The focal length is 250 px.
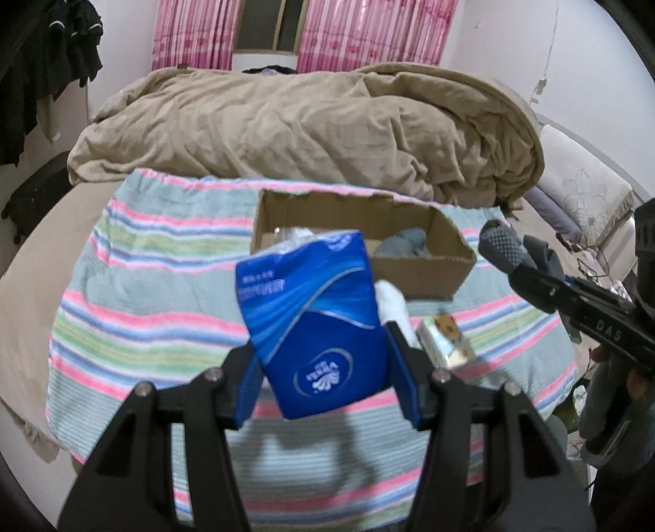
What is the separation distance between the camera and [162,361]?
0.181 meters

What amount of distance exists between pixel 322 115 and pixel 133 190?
14.17 inches

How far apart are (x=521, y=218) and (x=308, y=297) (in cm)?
101.4

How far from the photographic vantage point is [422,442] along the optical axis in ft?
0.593

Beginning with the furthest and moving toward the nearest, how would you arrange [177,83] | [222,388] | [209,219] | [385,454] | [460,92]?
1. [177,83]
2. [460,92]
3. [209,219]
4. [385,454]
5. [222,388]

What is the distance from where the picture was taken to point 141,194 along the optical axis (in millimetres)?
304

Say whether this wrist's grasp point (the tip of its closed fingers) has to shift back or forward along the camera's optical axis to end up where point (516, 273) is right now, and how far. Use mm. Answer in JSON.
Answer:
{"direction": "forward", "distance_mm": 22}

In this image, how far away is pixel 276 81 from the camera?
555mm

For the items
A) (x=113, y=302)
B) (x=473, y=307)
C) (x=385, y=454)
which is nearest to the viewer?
(x=385, y=454)

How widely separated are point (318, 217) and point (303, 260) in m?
0.244

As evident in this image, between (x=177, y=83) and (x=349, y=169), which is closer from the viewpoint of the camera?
(x=349, y=169)

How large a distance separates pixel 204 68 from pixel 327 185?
2575 millimetres

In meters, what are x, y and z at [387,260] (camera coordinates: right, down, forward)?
(0.059, -0.004, 0.235)

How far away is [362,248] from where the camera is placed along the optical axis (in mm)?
101

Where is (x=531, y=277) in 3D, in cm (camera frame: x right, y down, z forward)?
(15.6, 1.0, 14.3)

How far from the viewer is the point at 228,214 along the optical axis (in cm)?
34.8

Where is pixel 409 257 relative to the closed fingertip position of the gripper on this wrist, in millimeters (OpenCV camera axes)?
(83, -42, 106)

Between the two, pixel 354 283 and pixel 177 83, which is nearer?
pixel 354 283

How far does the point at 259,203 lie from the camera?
27.2 centimetres

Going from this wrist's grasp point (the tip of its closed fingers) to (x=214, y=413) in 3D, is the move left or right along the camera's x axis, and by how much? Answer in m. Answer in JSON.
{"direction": "left", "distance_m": 0.032}

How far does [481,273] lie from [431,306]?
0.152 meters

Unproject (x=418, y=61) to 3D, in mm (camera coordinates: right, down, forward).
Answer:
(1057, -2307, 2004)

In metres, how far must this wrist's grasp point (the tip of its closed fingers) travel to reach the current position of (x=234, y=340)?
0.121

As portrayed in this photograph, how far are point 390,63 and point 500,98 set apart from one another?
28.1 centimetres

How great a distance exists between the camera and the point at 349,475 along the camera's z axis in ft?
0.499

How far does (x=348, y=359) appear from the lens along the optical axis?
0.095 metres

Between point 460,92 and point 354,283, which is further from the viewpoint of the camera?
point 460,92
